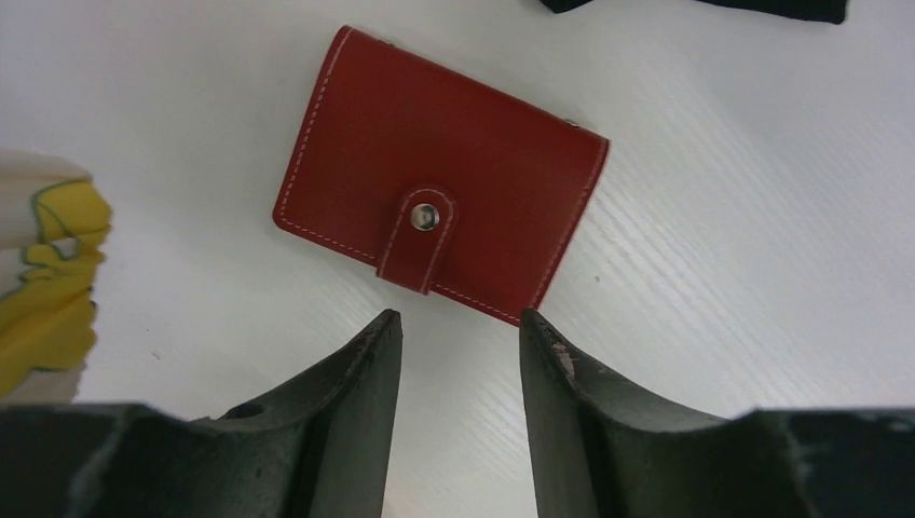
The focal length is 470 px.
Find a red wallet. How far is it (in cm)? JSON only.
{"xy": [439, 182], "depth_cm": 16.6}
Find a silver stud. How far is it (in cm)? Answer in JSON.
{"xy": [424, 215], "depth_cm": 16.5}
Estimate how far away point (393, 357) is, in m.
0.127
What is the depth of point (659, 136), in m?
0.185
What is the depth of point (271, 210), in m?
0.187
